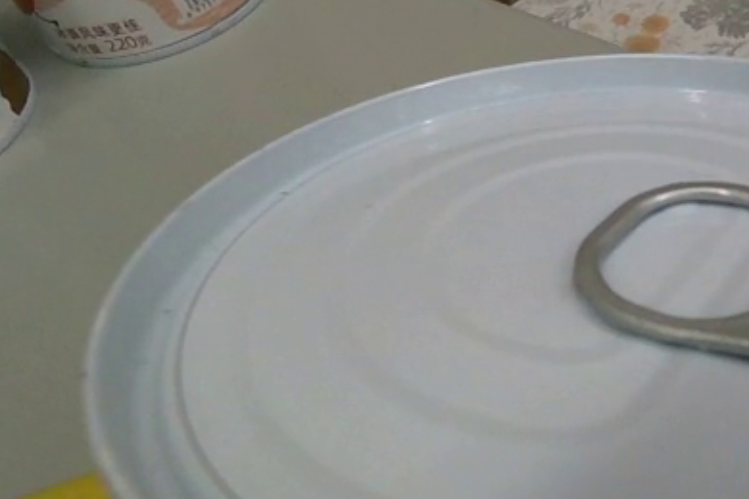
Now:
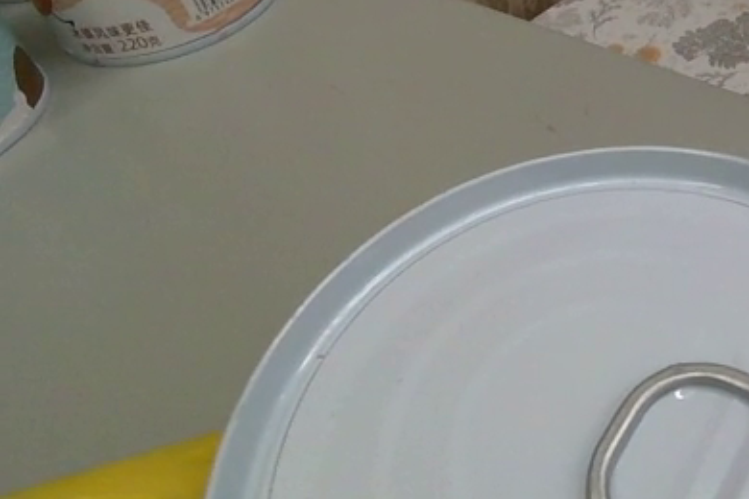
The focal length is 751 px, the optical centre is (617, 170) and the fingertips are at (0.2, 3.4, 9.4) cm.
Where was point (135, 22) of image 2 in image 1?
[122, 21]
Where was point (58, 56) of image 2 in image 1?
[45, 56]
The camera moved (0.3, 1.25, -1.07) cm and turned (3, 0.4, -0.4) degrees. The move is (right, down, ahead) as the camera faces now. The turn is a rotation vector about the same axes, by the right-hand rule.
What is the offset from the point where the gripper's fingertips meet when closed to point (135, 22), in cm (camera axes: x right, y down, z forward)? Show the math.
Same point in image 1: (122, 21)
Lens distortion: small
Without the rotation = (122, 21) rotated by (-3, -0.4, 0.4) degrees = (120, 57)
Shift in y = 57 − 22 = 35 px
Pixels from centre = 57 − 170 = -113 px
Depth = (focal length × move down − pixels from centre × move ahead) / shift = (751 × 1.25 − (-113) × (-1.07)) / 35 = (938.75 − 120.91) / 35 = 817.84 / 35 = 23.4 cm
Right of the camera ≈ -15.2 cm
Down from the camera ≈ -4.7 cm
Offset = (right, down, depth) − fingertips = (-15.2, -4.7, 23.4) − (0.2, 3.4, 9.4) = (-15.4, -8.1, 14.0) cm
Between the fingers? no
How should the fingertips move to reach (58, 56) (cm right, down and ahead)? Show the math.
Same point in image 1: (45, 56)
Lens distortion: small
Without the rotation = (45, 56) rotated by (-3, -0.4, 0.4) degrees = (41, 91)
Shift in y = 91 − 56 = 35 px
Pixels from centre = 91 − 170 = -79 px
Depth = (focal length × move down − pixels from centre × move ahead) / shift = (751 × 1.25 − (-79) × (-1.07)) / 35 = (938.75 − 84.53) / 35 = 854.22 / 35 = 24.4 cm
Right of the camera ≈ -18.4 cm
Down from the camera ≈ -3.7 cm
Offset = (right, down, depth) − fingertips = (-18.4, -3.7, 24.4) − (0.2, 3.4, 9.4) = (-18.6, -7.1, 15.0) cm
Between the fingers? no
